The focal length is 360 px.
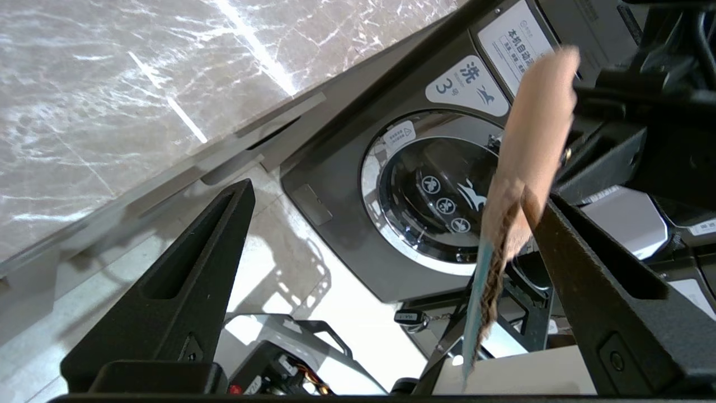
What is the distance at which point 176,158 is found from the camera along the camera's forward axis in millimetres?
301

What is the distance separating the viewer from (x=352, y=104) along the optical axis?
1006mm

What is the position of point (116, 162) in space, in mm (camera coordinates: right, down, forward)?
(-177, -32, 271)

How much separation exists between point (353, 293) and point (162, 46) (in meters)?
1.26

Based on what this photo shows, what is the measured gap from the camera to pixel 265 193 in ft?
4.43

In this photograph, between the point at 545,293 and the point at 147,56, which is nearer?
the point at 147,56

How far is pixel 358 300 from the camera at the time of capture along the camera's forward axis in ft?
4.83

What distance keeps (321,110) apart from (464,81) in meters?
0.41

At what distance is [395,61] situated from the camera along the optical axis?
86.0cm

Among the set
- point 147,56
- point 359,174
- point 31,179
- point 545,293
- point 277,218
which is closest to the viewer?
point 31,179

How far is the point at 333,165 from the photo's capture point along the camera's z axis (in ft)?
3.74

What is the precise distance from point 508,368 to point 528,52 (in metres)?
0.60

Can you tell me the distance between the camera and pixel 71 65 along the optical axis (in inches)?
10.86

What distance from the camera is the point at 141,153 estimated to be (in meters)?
0.28

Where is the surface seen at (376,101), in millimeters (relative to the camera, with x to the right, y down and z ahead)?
(53, -273, 956)

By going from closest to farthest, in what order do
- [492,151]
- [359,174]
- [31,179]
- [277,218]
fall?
[31,179] < [492,151] < [359,174] < [277,218]

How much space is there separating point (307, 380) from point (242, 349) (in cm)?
24.4

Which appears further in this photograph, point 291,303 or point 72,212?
point 291,303

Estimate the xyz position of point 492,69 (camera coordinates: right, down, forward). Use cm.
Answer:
(28.7, -28.5, 76.3)

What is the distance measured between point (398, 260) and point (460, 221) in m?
0.30

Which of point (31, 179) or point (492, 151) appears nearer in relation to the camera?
point (31, 179)

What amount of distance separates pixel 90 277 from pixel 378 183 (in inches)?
32.02

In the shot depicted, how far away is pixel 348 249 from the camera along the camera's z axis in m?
1.35
